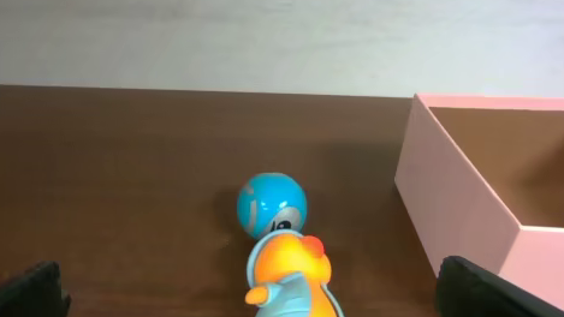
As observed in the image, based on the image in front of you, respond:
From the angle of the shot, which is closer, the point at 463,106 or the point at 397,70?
the point at 463,106

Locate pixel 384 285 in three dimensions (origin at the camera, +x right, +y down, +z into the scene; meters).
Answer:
(0.080, 0.100, 0.317)

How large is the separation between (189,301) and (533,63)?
60.2 cm

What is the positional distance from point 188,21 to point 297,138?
251 mm

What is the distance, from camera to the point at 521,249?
0.23 metres

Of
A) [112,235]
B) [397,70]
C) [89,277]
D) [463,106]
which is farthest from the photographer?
[397,70]

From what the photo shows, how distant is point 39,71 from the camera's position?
2.014 feet

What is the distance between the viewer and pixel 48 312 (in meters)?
0.09

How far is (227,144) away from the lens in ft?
1.60

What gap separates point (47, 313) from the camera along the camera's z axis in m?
0.09

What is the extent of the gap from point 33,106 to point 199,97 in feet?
0.82

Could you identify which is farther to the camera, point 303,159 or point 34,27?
point 34,27

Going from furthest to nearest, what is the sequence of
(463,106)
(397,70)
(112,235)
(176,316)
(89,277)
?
(397,70) > (463,106) > (112,235) > (89,277) > (176,316)

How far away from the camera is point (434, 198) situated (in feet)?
1.06

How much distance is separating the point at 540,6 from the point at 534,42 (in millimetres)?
52

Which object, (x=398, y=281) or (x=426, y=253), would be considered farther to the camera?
(x=426, y=253)

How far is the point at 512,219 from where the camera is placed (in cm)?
22.6

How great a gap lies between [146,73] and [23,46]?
20.3 centimetres

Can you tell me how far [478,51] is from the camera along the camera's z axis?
0.59m

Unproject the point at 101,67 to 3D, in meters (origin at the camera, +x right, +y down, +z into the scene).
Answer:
(-0.294, -0.148, 0.611)

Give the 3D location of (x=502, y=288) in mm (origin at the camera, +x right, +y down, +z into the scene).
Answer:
(42, 25, 78)

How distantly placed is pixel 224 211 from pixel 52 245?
0.15 meters

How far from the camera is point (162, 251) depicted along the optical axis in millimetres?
332
